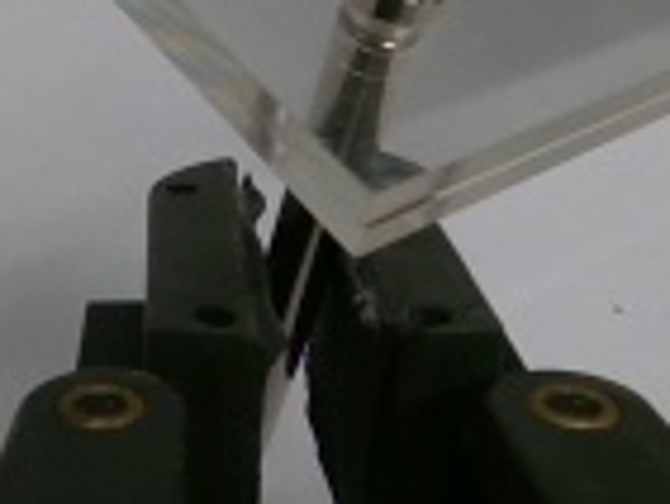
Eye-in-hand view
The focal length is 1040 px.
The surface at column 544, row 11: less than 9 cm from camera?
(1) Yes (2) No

2

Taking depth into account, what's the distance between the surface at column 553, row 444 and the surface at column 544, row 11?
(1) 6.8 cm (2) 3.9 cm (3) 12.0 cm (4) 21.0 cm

3

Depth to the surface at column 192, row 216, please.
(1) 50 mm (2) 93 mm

2

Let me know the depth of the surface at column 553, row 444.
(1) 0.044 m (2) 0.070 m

2

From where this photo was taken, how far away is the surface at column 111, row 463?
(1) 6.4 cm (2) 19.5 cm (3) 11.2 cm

1

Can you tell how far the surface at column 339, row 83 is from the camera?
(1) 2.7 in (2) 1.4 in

1

